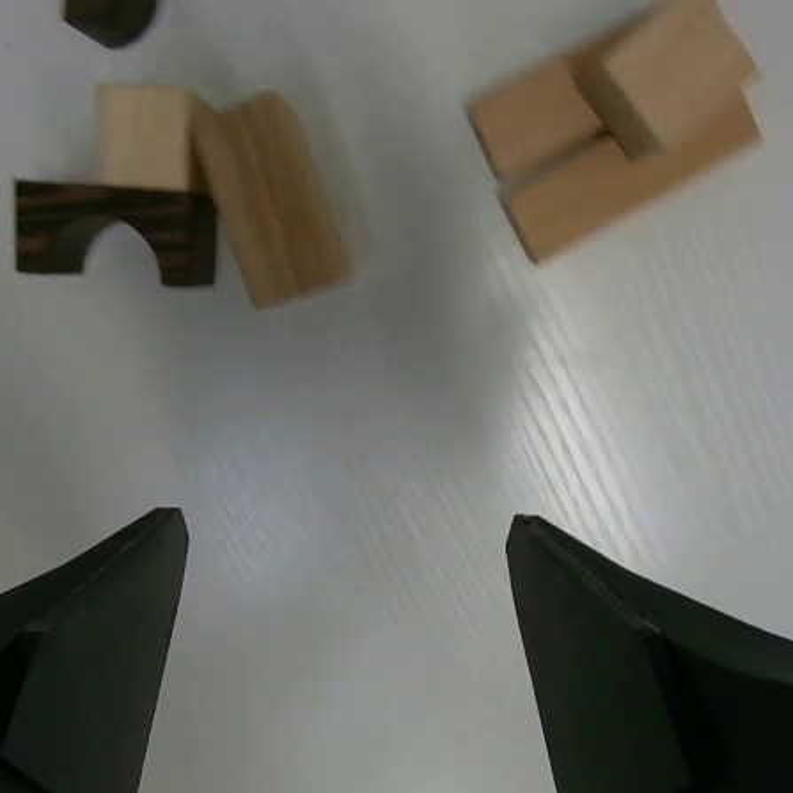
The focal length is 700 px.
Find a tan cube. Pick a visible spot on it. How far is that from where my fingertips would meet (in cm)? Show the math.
Where the fingertips would meet: at (340, 536), depth ≈ 14.9 cm
Tan cube: at (146, 149), depth ≈ 21.3 cm
Forward = object depth - fingertip depth = 21.3 - 14.9 = 6.4 cm
Right of the fingertips ≈ -6.1 cm
Down from the fingertips ≈ -10.9 cm
Distance = sqrt(forward^2 + right^2 + down^2) = sqrt(6.4^2 + (-6.1)^2 + (-10.9)^2) = 14.0 cm
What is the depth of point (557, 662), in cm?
11.8
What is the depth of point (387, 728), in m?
0.28
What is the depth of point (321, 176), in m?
0.24
